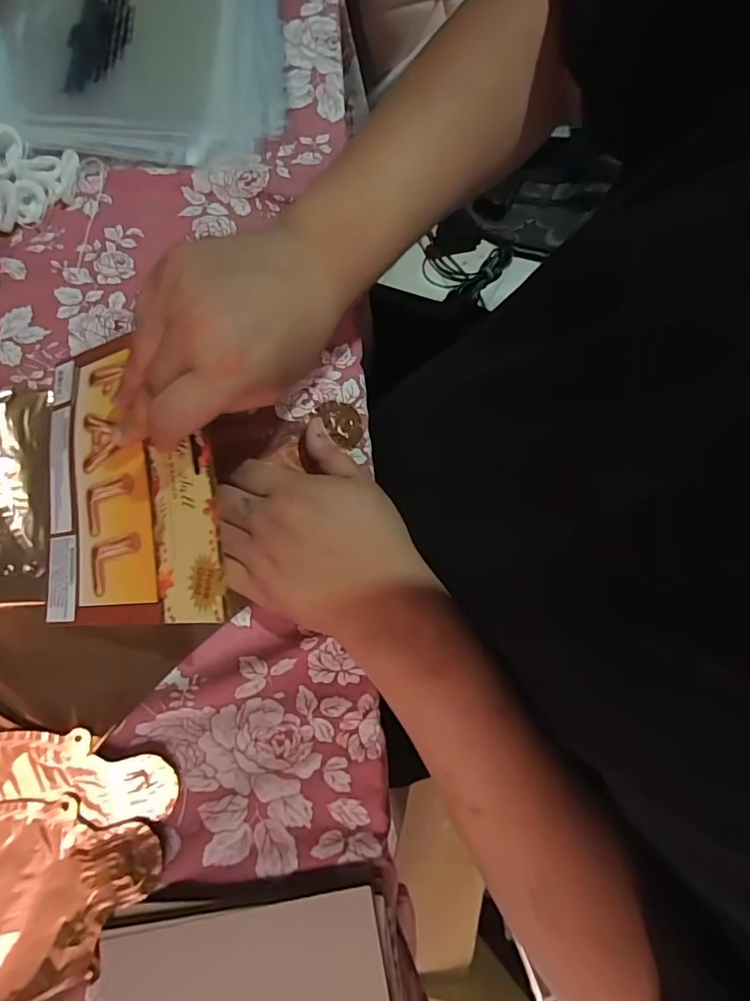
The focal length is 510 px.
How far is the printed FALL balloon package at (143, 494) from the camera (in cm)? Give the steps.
Edges: (126, 338), (126, 623)
Physical size ≈ 18.6 cm
Size in the image = 623 - 338 = 285 px
Depth = focal length × physical size / size in the image = 510 × 18.6 / 285 = 33.3 cm
